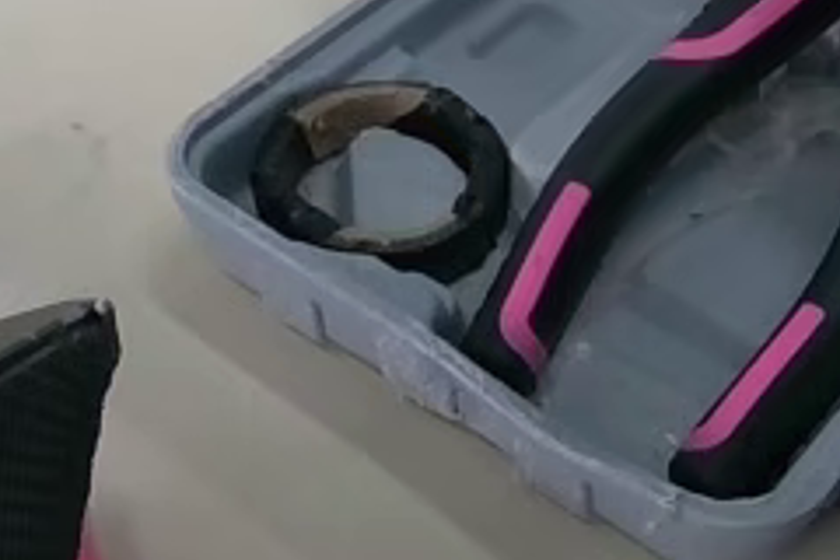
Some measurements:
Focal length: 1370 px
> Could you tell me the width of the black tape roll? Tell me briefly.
The black tape roll measures 4.5 centimetres across.
